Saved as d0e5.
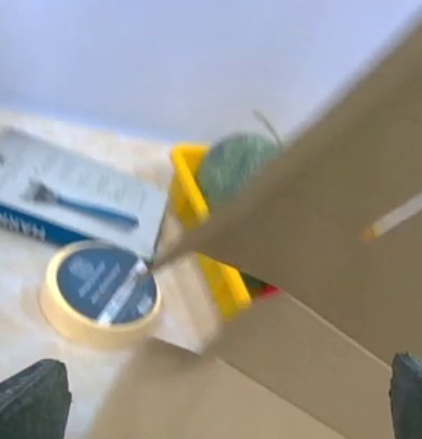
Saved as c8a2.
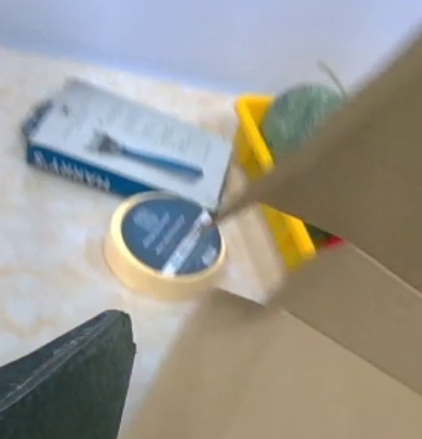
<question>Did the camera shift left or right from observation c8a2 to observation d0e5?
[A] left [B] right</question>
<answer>[B]</answer>
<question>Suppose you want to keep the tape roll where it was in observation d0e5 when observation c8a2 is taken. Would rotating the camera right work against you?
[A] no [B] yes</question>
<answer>[A]</answer>
